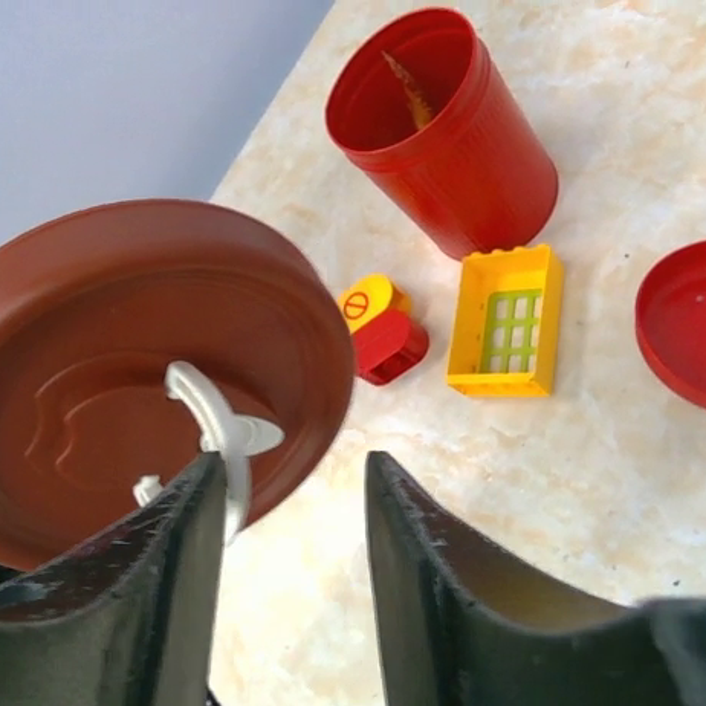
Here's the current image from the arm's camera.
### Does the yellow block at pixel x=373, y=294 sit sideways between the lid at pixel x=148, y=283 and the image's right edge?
yes

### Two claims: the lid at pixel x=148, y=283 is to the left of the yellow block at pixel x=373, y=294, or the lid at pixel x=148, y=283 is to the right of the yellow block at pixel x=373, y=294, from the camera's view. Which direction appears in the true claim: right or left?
left

